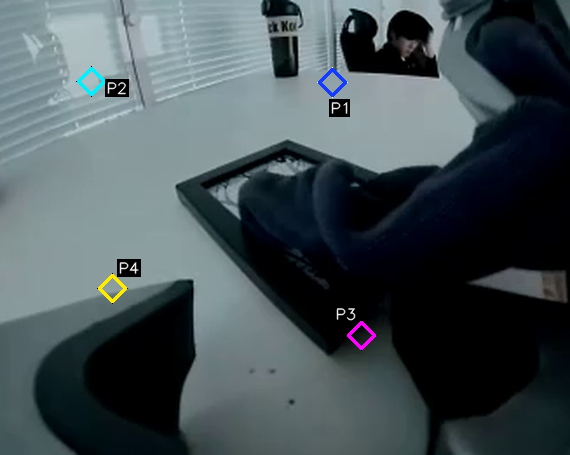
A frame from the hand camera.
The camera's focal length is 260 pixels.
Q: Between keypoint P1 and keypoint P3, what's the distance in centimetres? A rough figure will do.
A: Straight-line distance, keypoint P1 to keypoint P3: 56 cm.
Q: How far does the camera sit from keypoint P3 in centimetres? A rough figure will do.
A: The image puts keypoint P3 at a depth of 11 cm.
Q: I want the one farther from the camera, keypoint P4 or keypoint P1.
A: When keypoint P4 and keypoint P1 are compared by camera distance, the farther is keypoint P1.
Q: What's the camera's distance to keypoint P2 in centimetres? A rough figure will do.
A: Along the camera's viewing axis, keypoint P2 is 42 cm out.
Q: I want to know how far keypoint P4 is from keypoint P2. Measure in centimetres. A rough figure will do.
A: Keypoint P2 lies at a distance from keypoint P4 of about 53 cm.
